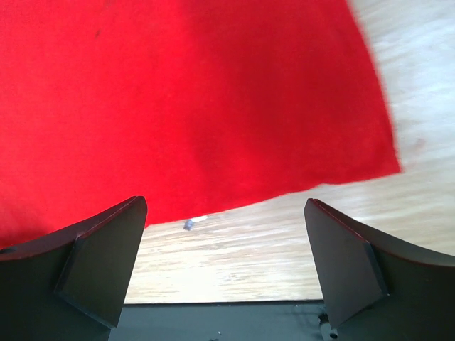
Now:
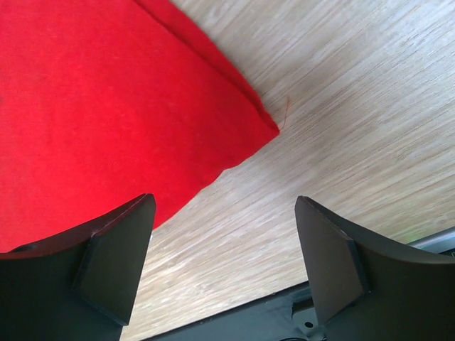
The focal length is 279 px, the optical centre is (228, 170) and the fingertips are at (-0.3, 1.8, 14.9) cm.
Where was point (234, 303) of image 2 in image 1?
[261, 297]
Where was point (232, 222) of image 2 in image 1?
[301, 229]
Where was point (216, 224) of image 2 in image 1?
[283, 226]
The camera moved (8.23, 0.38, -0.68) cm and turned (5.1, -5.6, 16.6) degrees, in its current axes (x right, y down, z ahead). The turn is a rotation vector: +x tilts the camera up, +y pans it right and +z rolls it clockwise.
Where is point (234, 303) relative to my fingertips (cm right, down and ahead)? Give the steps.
Same point in image 1: (261, 297)
Lens distortion: small
With the camera's turn undone = (261, 297) rotated by (-5.1, 5.6, -16.6) degrees = (332, 311)
Disparity in x = 332 - 234 = 98 px
Pixels from centre = 332 - 228 = 104 px
Depth = (focal length * move right - pixels from centre * move ahead) / disparity = (279 * 8.23 - 104 * (-0.68)) / 98 = (2296.17 - (-70.72)) / 98 = 2366.89 / 98 = 24.2 cm
Right of the camera: about 0.5 cm
Down from the camera: about 11.7 cm
From the fingertips = (right, down, depth) - fingertips = (0.5, 11.7, 24.2) - (-0.3, 1.8, 14.9) = (0.8, 9.9, 9.3) cm
Would the fingertips close on that exact spot? no
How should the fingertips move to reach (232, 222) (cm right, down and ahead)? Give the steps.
Same point in image 1: (301, 229)
Lens distortion: small
With the camera's turn undone = (301, 229) rotated by (-5.1, 5.6, -16.6) degrees = (351, 229)
Disparity in x = 351 - 232 = 119 px
Pixels from centre = 351 - 228 = 123 px
Depth = (focal length * move right - pixels from centre * move ahead) / disparity = (279 * 8.23 - 123 * (-0.68)) / 119 = (2296.17 - (-83.64)) / 119 = 2379.81 / 119 = 20.0 cm
Right of the camera = (x - centre x) * depth / focal length = (232 - 228) * 20.0 / 279 = 0.3 cm
Down from the camera = (y - centre y) * depth / focal length = (222 - 170) * 20.0 / 279 = 3.7 cm
From the fingertips = (right, down, depth) - fingertips = (0.3, 3.7, 20.0) - (-0.3, 1.8, 14.9) = (0.6, 1.9, 5.1) cm
Would the fingertips close on that exact spot? no
